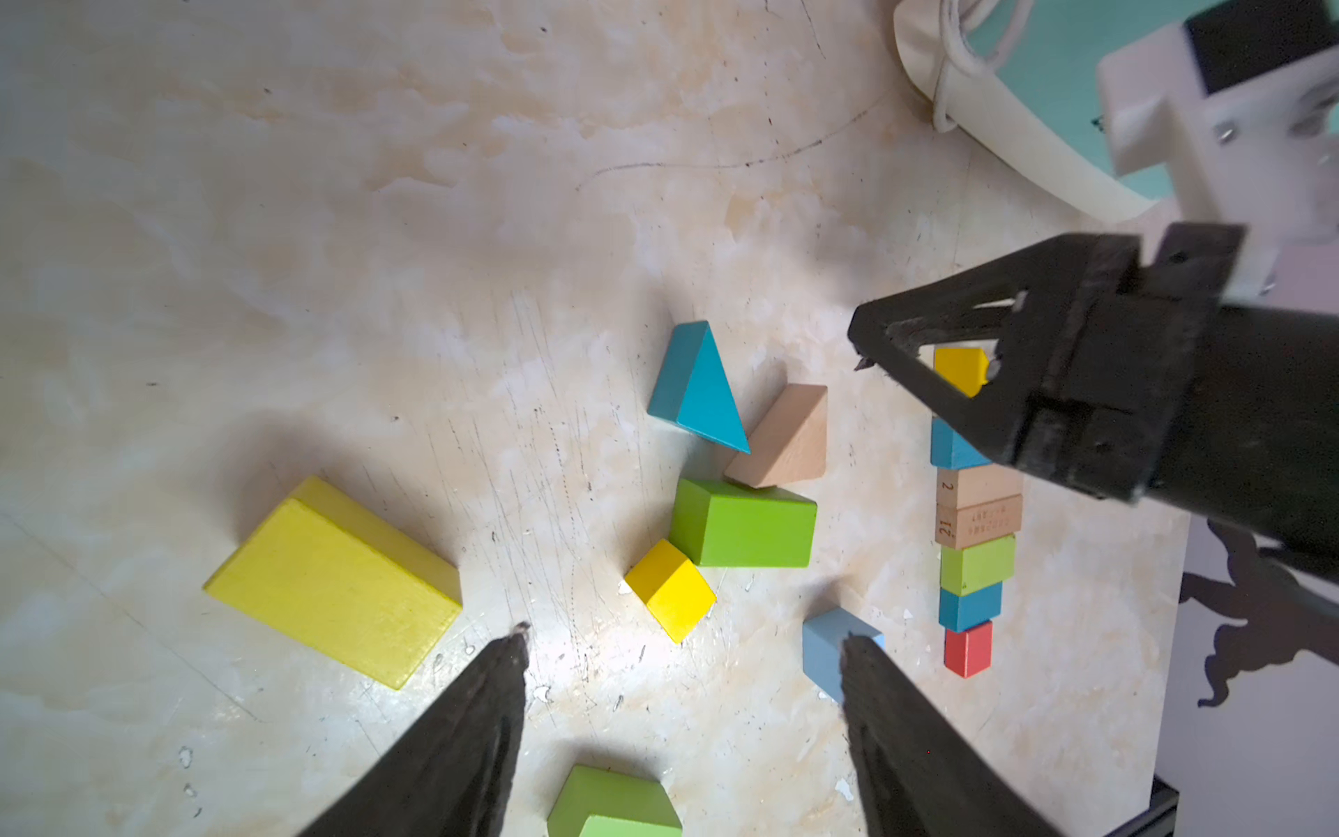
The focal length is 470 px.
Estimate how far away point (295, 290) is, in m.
0.148
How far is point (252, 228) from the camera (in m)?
0.142
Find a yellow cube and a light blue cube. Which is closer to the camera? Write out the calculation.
Yellow cube: at (670, 591), depth ≈ 19.0 cm
Light blue cube: at (826, 646), depth ≈ 24.3 cm
Depths: 19.0 < 24.3
Closer: yellow cube
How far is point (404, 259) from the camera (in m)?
0.161
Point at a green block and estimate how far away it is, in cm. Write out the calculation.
Location: (742, 521)
Edges: (672, 518), (813, 537)
Apparent span = √((813 − 672)² + (537 − 518)²) = 142 px
Actual span ≈ 6.6 cm
Distance = focal length × actual span ÷ apparent span = 470 × 6.6 ÷ 142 = 21.8 cm
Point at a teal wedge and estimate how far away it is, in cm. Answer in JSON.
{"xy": [697, 392], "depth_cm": 18.5}
